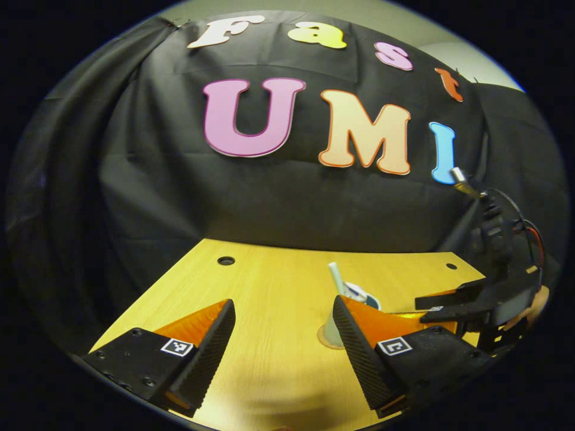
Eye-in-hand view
Seen from the camera, the cup at (x=329, y=327) lies at a depth of 28 cm.
Seen from the camera, point (x=390, y=228) lies at a depth of 66 cm.
Seen from the camera, point (x=395, y=287) lies at a depth of 46 cm.
Seen from the camera, point (x=212, y=284) lies at a depth of 42 cm.
Seen from the camera, point (x=233, y=78) lies at a depth of 45 cm.
